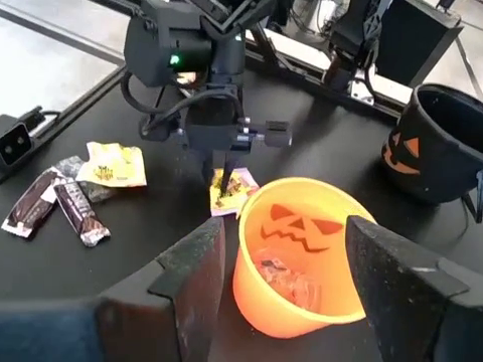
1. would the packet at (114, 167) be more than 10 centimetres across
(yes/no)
no
